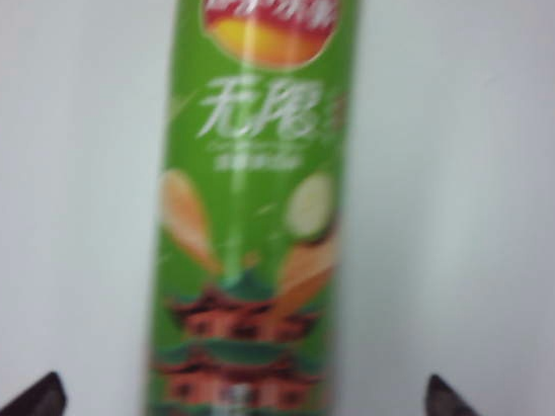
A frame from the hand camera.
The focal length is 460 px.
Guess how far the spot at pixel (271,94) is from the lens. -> 14.1 cm
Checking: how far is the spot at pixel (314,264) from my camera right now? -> 15.0 cm
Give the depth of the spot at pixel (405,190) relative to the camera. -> 19.8 cm
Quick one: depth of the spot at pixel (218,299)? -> 13.9 cm
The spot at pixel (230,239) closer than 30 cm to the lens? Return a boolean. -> true
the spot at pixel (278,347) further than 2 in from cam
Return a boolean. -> true
